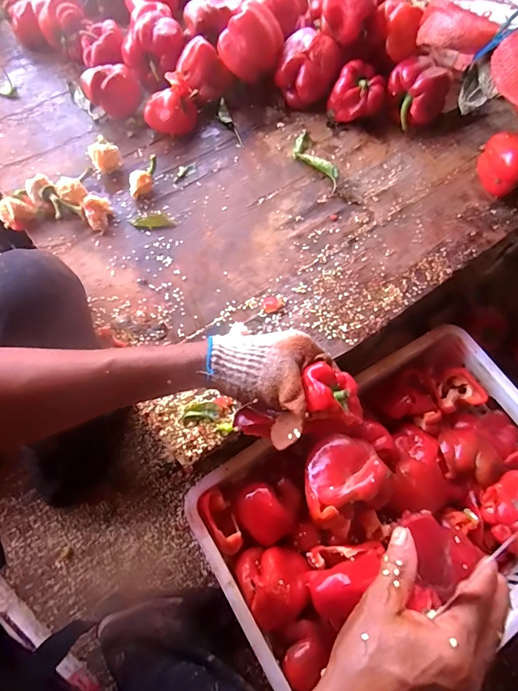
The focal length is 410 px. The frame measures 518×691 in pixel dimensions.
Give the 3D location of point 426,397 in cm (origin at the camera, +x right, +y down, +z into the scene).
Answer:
(26.9, 8.4, 65.1)

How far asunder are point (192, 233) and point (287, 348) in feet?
1.131

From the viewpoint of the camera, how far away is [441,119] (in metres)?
0.742

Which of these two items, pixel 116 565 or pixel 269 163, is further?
pixel 116 565

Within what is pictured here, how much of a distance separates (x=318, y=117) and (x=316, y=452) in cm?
59.4

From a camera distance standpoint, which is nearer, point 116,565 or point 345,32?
point 345,32

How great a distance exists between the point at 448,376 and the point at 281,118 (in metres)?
0.546

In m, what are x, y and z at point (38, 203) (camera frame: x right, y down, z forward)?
(-0.328, -0.211, 0.603)

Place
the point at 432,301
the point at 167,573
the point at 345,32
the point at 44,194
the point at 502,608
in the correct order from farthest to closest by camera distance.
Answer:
the point at 432,301, the point at 167,573, the point at 345,32, the point at 44,194, the point at 502,608

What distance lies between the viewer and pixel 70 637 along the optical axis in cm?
41.1

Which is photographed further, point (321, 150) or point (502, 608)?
point (321, 150)

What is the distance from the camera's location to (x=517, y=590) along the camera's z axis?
53.9cm

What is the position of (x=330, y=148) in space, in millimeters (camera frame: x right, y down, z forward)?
(125, -348, 714)

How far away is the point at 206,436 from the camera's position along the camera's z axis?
501 millimetres

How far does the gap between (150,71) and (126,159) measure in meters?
0.188

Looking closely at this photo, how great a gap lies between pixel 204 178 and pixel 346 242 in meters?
0.259

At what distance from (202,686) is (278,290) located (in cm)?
47.5

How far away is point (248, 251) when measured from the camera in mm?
614

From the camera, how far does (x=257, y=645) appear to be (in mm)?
466

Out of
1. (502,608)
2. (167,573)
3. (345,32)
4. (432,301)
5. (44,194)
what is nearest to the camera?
(502,608)

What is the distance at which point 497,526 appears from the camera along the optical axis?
584mm

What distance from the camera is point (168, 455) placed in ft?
2.730

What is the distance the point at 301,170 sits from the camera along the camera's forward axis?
0.686 meters
